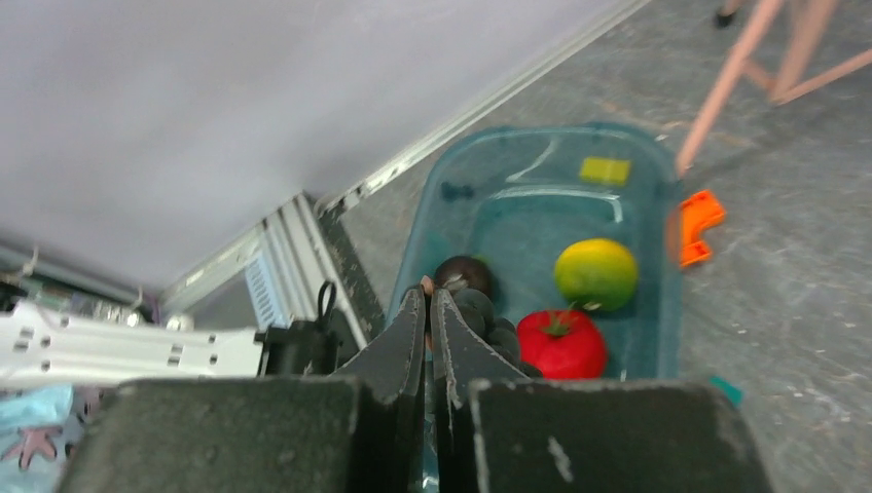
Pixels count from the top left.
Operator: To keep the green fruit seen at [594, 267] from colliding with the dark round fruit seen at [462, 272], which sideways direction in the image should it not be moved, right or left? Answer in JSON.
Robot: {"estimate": "left"}
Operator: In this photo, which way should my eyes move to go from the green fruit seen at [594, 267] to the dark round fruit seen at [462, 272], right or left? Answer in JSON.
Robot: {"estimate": "left"}
